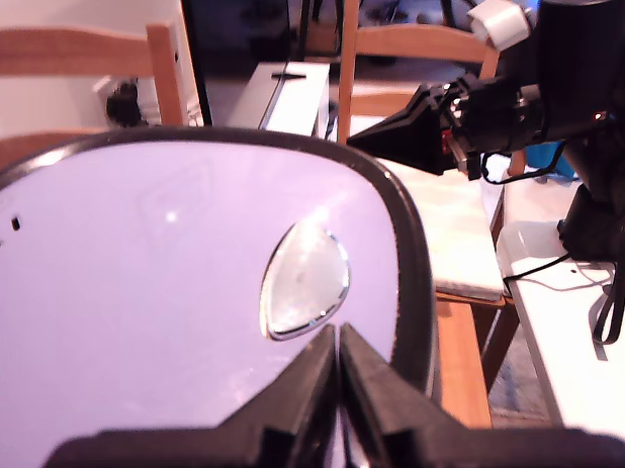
- Determine whether the spot at <350, 379> is located at a distance greater than 0.3 m from the camera.
- no
- How far does the spot at <541, 227> lie from the point of view of this shot?
- 0.501 m
- Is it the spot at <593, 119> or the spot at <258, 411> that's closer to the camera?
- the spot at <258, 411>
- Find the distance between the spot at <579, 262> and the camera.
- 0.458 m
- In this picture, how far from the camera is the spot at <593, 287>?
- 0.432 m
- What distance separates the spot at <586, 306> from the camera?
- 0.416 m
- Straight-line distance, the spot at <586, 306> to the spot at <579, 262>?
- 0.060 m
